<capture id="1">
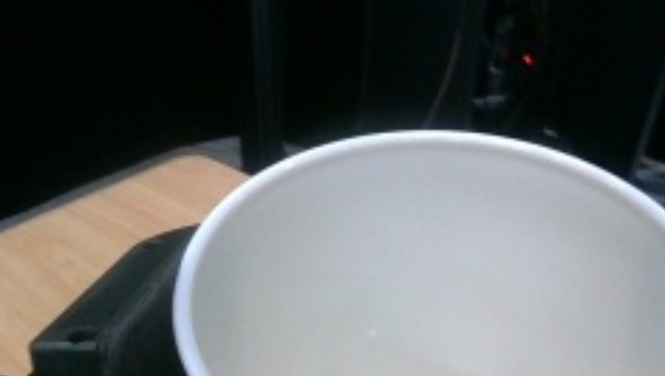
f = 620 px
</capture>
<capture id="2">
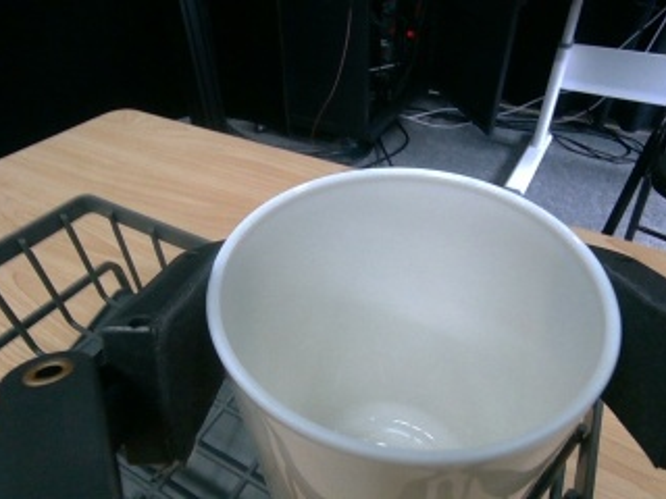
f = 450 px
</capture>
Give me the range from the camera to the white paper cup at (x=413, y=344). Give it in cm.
Roughly 13 centimeters
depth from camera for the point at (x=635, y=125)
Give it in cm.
Roughly 169 centimeters
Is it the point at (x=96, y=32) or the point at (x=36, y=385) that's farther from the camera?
The point at (x=96, y=32)
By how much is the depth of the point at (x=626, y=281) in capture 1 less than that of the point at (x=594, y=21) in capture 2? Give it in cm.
143 centimeters
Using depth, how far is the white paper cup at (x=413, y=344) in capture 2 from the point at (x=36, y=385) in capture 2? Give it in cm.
Roughly 10 centimeters
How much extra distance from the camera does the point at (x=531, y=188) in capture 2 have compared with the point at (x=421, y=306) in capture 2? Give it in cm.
Roughly 135 centimeters
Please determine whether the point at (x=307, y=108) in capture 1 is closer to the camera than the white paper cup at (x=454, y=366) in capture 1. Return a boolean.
False
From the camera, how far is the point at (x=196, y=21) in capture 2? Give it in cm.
Roughly 133 centimeters
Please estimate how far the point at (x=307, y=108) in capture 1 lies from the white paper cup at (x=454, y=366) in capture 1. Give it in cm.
Roughly 157 centimeters
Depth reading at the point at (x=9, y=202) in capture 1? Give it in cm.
Roughly 127 centimeters
